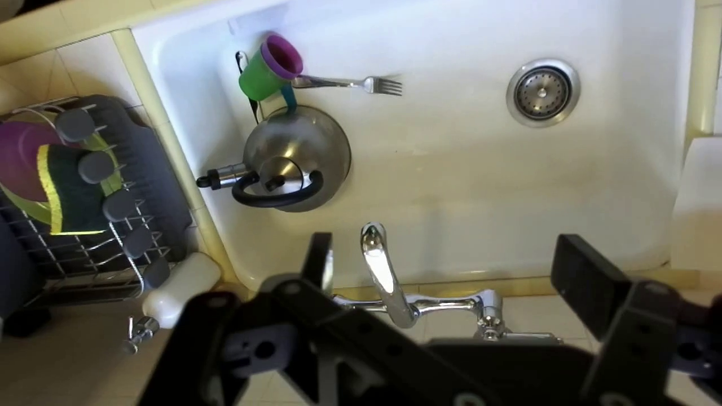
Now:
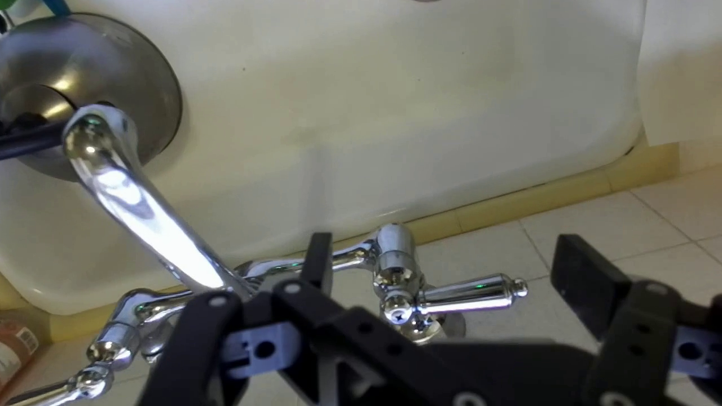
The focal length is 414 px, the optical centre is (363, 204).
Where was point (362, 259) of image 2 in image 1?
[472, 306]
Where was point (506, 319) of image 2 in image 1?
hidden
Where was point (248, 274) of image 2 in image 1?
[407, 301]
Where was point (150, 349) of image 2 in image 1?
hidden
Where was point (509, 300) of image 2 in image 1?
hidden
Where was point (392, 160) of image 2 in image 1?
[489, 231]
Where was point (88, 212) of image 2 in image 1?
[273, 226]
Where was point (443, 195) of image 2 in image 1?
[523, 266]
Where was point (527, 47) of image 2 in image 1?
[604, 168]
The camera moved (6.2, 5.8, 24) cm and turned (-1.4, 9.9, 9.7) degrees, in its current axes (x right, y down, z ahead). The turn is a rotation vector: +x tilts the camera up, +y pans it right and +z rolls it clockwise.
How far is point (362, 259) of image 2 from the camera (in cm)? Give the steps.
Match in image 1: (472, 306)
Lens distortion: small
With the camera's turn undone = (472, 306) rotated by (1.4, -9.9, -9.7) degrees = (412, 279)
Parallax in x = 412 - 362 = 50 px
Pixels from centre = 412 - 363 = 49 px
Depth = (focal length * move right - pixels from centre * move ahead) / parallax = (414 * 6.2 - 49 * 24) / 50 = (2566.8 - 1176) / 50 = 1390.8 / 50 = 27.8 cm
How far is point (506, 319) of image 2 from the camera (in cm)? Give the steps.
Match in image 1: hidden, so can't triangulate
Depth by eye ≈ 32.3 cm
